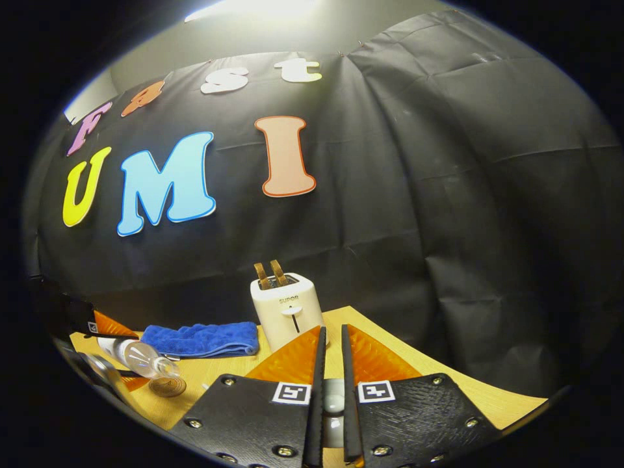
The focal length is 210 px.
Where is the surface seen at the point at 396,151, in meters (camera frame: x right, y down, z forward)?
(0.258, -0.296, 0.562)

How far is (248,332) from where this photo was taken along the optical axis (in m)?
0.431

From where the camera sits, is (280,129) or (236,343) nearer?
(236,343)

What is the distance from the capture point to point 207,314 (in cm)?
47.5

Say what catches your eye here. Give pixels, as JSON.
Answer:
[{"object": "small pale teapot lid", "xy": [333, 403]}]

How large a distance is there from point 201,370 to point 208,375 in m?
0.028

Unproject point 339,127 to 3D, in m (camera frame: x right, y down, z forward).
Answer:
(0.089, -0.431, 0.643)

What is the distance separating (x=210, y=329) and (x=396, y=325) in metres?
0.523

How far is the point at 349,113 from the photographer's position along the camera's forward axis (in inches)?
25.33

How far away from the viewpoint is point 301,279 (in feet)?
1.340

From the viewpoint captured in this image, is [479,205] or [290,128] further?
[290,128]

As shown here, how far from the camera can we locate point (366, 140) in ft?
2.017

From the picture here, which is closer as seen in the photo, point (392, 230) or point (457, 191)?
point (457, 191)

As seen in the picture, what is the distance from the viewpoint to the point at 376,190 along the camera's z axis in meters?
0.586

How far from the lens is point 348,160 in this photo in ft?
2.053

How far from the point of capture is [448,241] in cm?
43.4

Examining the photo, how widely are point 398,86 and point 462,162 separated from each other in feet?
1.377

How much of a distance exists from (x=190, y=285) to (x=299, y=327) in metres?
0.334
